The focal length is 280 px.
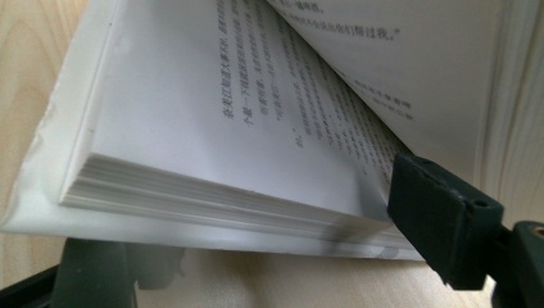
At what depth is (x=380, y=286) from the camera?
0.474 ft

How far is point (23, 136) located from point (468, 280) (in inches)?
6.30

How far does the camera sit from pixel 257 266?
0.124 meters

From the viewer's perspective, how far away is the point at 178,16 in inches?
3.03

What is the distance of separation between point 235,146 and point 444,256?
2.33 inches

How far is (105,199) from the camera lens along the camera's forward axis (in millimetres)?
53

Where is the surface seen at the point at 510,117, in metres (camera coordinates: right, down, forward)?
(0.068, -0.010, 0.078)

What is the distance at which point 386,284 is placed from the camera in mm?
147

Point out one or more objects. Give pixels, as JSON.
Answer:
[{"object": "open page", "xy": [425, 114]}]

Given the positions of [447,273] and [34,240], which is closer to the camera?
[447,273]

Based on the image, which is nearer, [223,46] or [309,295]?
[223,46]

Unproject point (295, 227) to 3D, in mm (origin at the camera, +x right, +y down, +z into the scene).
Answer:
(8, 24, 90)

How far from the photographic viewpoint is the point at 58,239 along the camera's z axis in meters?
0.100

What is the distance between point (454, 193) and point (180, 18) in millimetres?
85

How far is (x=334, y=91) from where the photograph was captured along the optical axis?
12.5cm

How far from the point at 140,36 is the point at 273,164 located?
4.6 centimetres

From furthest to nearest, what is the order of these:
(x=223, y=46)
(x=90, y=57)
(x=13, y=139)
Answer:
1. (x=13, y=139)
2. (x=223, y=46)
3. (x=90, y=57)

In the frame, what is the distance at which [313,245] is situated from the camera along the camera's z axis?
0.088 meters
